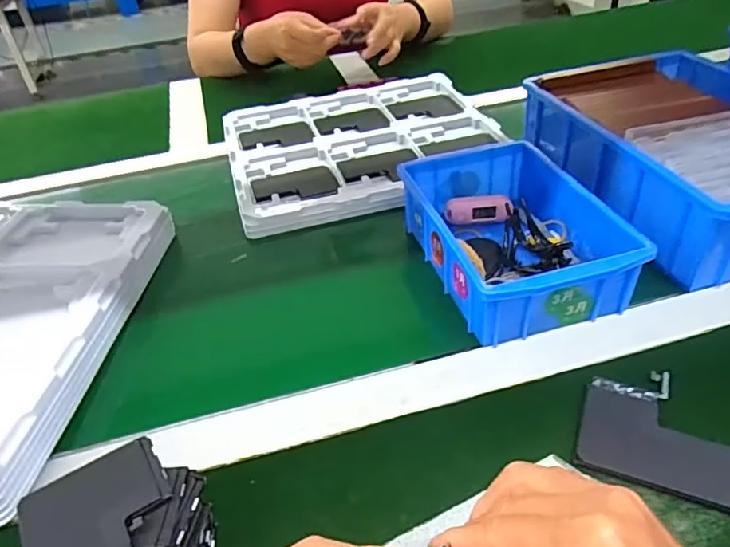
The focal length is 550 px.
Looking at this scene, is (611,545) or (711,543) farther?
(711,543)

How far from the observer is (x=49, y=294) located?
17.50 inches

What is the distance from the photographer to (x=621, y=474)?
0.32m

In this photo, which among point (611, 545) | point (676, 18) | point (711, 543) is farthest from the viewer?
point (676, 18)

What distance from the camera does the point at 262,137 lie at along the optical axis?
69.6 centimetres

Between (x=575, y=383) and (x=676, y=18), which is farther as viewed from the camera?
(x=676, y=18)

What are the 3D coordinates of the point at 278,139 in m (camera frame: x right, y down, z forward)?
(-0.106, -0.164, 0.674)

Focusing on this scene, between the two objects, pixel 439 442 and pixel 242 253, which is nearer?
pixel 439 442

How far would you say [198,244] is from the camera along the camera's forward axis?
538mm

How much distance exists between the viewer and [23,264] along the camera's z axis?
1.569ft

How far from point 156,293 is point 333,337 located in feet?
0.53

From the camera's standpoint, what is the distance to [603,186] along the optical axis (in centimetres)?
50.6

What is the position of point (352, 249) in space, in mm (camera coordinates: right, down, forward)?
(-13, -23, 544)

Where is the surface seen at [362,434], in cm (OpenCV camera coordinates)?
(-0.2, 10.5, 35.9)

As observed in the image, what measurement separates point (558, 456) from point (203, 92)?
751mm

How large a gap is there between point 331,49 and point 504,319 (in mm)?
540

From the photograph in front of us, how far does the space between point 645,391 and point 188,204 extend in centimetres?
46.4

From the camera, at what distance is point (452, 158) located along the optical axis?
0.52 metres

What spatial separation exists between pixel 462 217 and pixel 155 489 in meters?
0.35

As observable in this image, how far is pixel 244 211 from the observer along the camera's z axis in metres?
0.55

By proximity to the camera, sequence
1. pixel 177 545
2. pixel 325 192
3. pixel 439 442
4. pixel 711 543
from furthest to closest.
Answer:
1. pixel 325 192
2. pixel 439 442
3. pixel 711 543
4. pixel 177 545

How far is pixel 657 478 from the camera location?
0.32 m

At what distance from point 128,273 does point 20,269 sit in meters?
0.10
